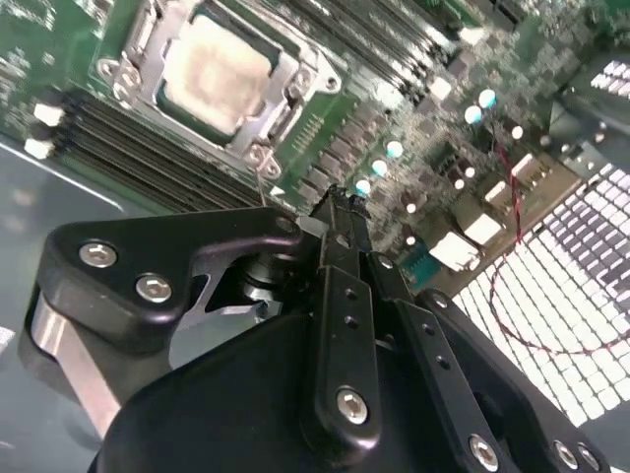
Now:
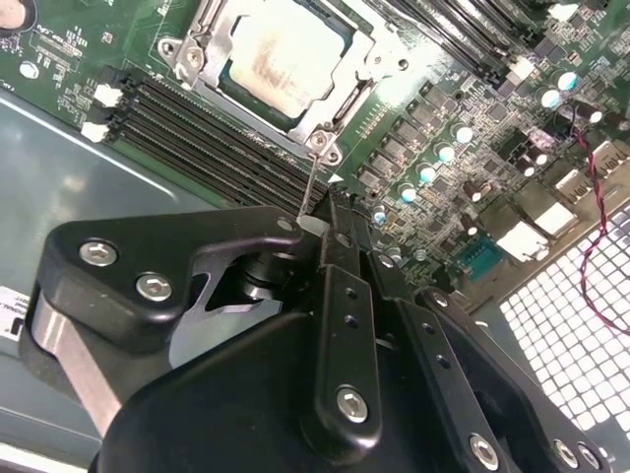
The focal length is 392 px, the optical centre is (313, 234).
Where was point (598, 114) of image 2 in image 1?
[519, 130]
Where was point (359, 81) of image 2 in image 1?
[290, 99]
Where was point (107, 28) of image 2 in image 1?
[47, 50]
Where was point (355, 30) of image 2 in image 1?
[280, 51]
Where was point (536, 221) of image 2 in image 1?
[466, 231]
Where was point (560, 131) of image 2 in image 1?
[484, 145]
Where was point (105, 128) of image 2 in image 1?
[50, 145]
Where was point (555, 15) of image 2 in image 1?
[465, 38]
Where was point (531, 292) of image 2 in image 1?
[462, 299]
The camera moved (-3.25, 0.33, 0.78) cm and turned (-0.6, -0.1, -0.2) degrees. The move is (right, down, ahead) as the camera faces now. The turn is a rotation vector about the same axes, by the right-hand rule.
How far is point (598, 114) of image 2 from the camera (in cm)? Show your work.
Match in image 1: (519, 130)
Lens distortion: small
Corrected for the turn = (519, 130) rotated by (0.6, 0.1, 0.2) degrees = (521, 126)
Shift in x = 521 - 598 = -77 px
Pixels from centre = 521 - 313 = 208 px
Depth = (focal length × move right - pixels from centre × move ahead) / shift = (392 × (-3.25) - 208 × 0.78) / (-77) = (-1274 - 162.24) / (-77) = -1436.24 / (-77) = 18.7 cm
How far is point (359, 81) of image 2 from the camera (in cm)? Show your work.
Match in image 1: (290, 99)
Lens distortion: small
Corrected for the turn = (290, 99) rotated by (0.6, 0.1, 0.2) degrees = (291, 94)
Shift in x = 291 - 359 = -68 px
Pixels from centre = 291 - 313 = -22 px
Depth = (focal length × move right - pixels from centre × move ahead) / shift = (392 × (-3.25) - (-22) × 0.78) / (-68) = (-1274 - (-17.16)) / (-68) = -1256.84 / (-68) = 18.5 cm
